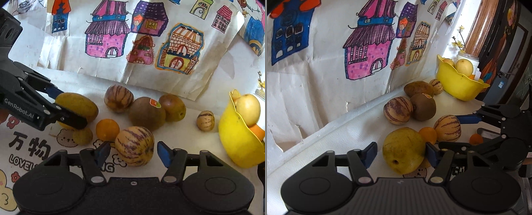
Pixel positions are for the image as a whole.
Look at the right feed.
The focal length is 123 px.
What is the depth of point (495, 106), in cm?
18.1
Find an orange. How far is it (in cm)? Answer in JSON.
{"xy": [428, 135], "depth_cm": 18.8}
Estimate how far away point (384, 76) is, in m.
0.19
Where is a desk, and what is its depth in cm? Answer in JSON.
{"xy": [366, 126], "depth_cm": 19.4}
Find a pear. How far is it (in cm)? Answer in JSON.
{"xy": [403, 150], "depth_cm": 12.2}
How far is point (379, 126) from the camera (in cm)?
20.4
